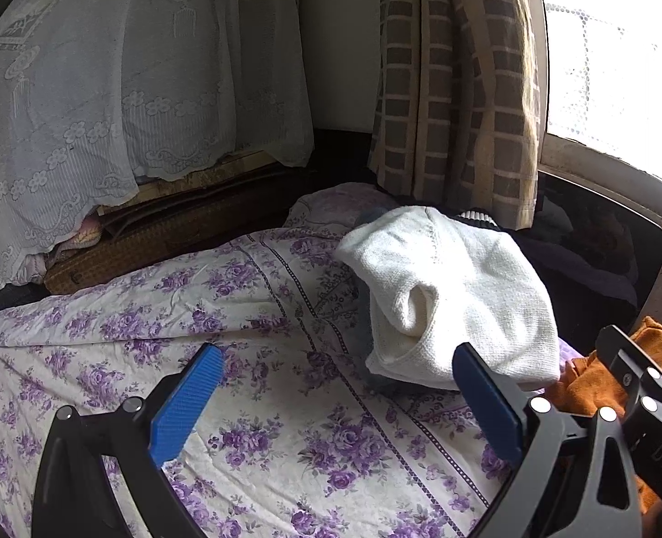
**Question:** From this vantage point, how far off is point <523, 75> (mm)?
**Answer:** Relative to the camera, point <523, 75> sits at a depth of 226mm.

**Question:** Estimate how far from the lens point <509, 297> is. Report lengths in mm.
**Answer:** Point <509, 297> sits 201mm from the camera.

**Question:** Which of point <386, 489> and point <423, 99> is at the greater distance from the camera?
**Answer:** Given point <386, 489> and point <423, 99>, the farther one from the lens is point <423, 99>.

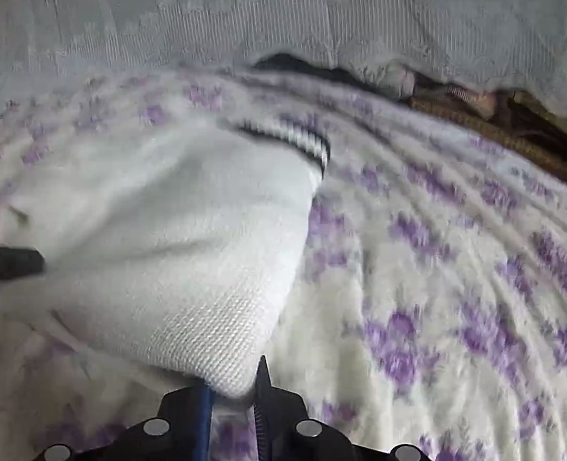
**Question:** From this vantage point, how far off is point <22, 270> (mm)?
**Answer:** Relative to the camera, point <22, 270> sits at a depth of 127mm.

**Question:** Estimate how far from the lens point <453, 315> is. Report lengths in mm.
**Answer:** Point <453, 315> sits 160mm from the camera.

**Question:** Which of point <278, 443> and point <299, 268> is at the greater distance from the camera?
**Answer:** Given point <278, 443> and point <299, 268>, the farther one from the lens is point <299, 268>.

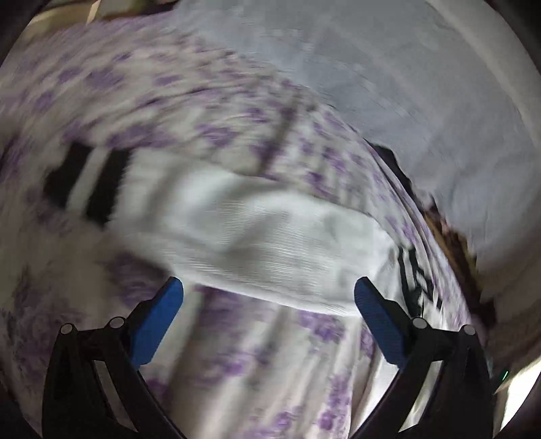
**Question:** From this vantage point, how far off is point <219, 343> (mm)?
**Answer:** Relative to the camera, point <219, 343> sits at a depth of 104mm.

**Question:** Estimate how far from the lens point <206, 374> is. Report lengths in mm.
**Answer:** Point <206, 374> sits 89mm from the camera.

**Question:** Which of point <181, 175> and point <317, 93> is at the greater distance from the camera?
**Answer:** Given point <181, 175> and point <317, 93>, the farther one from the lens is point <317, 93>.

